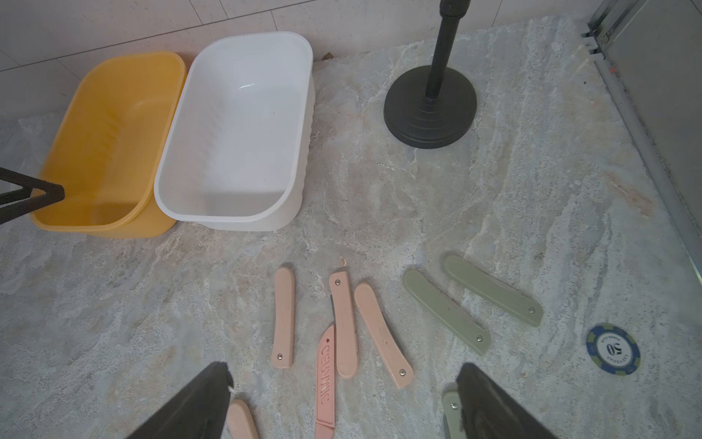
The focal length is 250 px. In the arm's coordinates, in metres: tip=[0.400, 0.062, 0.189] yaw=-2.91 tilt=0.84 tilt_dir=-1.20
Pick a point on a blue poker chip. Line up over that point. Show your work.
Blue poker chip: pixel (612, 348)
Spot straight below the gripper: (368, 346)
Gap right in the picture ≈ 0.226 m
Gap up in the picture ≈ 0.003 m
Picture right, in the arm's axes = (cos(yaw), sin(yaw)) = (cos(-2.91), sin(-2.91)) = (-0.973, -0.230)
Picture up, in the arm's axes = (-sin(yaw), cos(yaw)) = (0.230, -0.973)
Move = gap right × picture right + gap up × picture up = 0.226 × (-0.973, -0.230) + 0.003 × (0.230, -0.973) = (-0.219, -0.055) m
Target = tip + move = (0.400, 0.062) + (-0.219, -0.055) = (0.181, 0.007) m
Length of the move = √((-0.219)² + (-0.055)²) = 0.226 m
Lined up already (within 0.02 m)? 0.226 ≥ 0.02, so no
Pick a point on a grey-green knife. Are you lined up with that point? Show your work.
Grey-green knife: pixel (525, 308)
Spot straight below the gripper: (368, 346)
Gap right in the picture ≈ 0.155 m
Gap up in the picture ≈ 0.035 m
Picture right, in the arm's axes = (cos(yaw), sin(yaw)) = (cos(-2.91), sin(-2.91)) = (-0.973, -0.230)
Picture up, in the arm's axes = (-sin(yaw), cos(yaw)) = (0.230, -0.973)
Move = gap right × picture right + gap up × picture up = 0.155 × (-0.973, -0.230) + 0.035 × (0.230, -0.973) = (-0.143, -0.070) m
Target = tip + move = (0.400, 0.062) + (-0.143, -0.070) = (0.257, -0.008) m
Length of the move = √((-0.143)² + (-0.070)²) = 0.159 m
Lined up (within 0.02 m)? 0.159 ≥ 0.02, so no
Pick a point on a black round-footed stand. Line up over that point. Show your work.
Black round-footed stand: pixel (430, 99)
Spot straight below the gripper: (368, 346)
Gap right in the picture ≈ 0.088 m
Gap up in the picture ≈ 0.275 m
Picture right, in the arm's axes = (cos(yaw), sin(yaw)) = (cos(-2.91), sin(-2.91)) = (-0.973, -0.230)
Picture up, in the arm's axes = (-sin(yaw), cos(yaw)) = (0.230, -0.973)
Move = gap right × picture right + gap up × picture up = 0.088 × (-0.973, -0.230) + 0.275 × (0.230, -0.973) = (-0.022, -0.288) m
Target = tip + move = (0.400, 0.062) + (-0.022, -0.288) = (0.378, -0.226) m
Length of the move = √((-0.022)² + (-0.288)²) = 0.289 m
Lined up already (within 0.02 m)? 0.289 ≥ 0.02, so no
